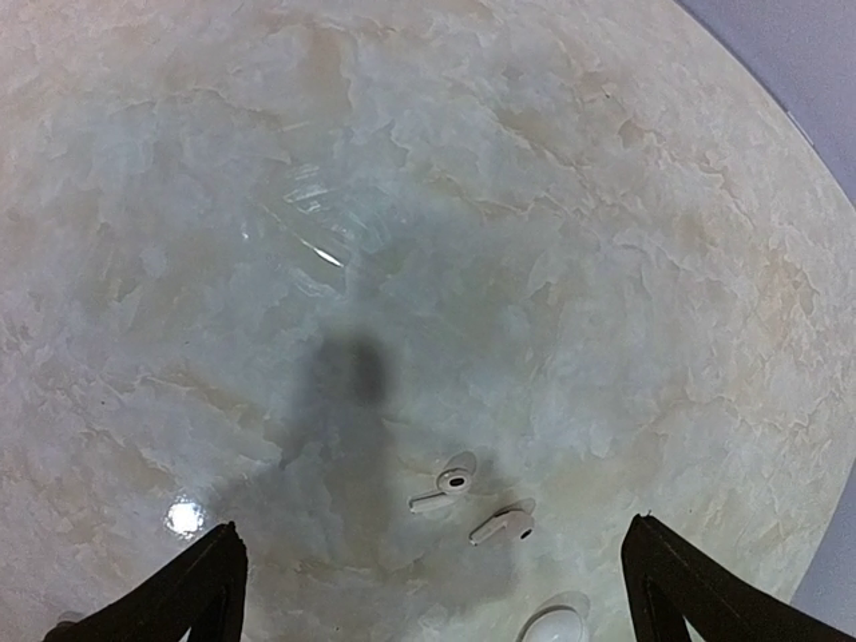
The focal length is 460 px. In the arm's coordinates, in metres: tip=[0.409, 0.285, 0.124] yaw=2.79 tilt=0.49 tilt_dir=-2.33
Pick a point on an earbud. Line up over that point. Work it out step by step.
Earbud: pixel (515, 522)
Going straight down, the gripper lands at: (382, 439)
Error right in the picture ≈ 0.066 m
Error up in the picture ≈ -0.050 m
Picture right, in the arm's axes = (cos(yaw), sin(yaw)) = (cos(2.79), sin(2.79)) = (-0.939, 0.344)
Picture up, in the arm's axes = (-sin(yaw), cos(yaw)) = (-0.344, -0.939)
Move = error right · picture right + error up · picture up = 0.066 · (-0.939, 0.344) + (-0.050) · (-0.344, -0.939) = (-0.045, 0.070) m
Target = tip + move = (0.409, 0.285) + (-0.045, 0.070) = (0.364, 0.355) m
Distance to move = √((-0.045)² + 0.070²) = 0.083 m
Lined up to begin with (within 0.02 m)? 0.083 ≥ 0.02, so no
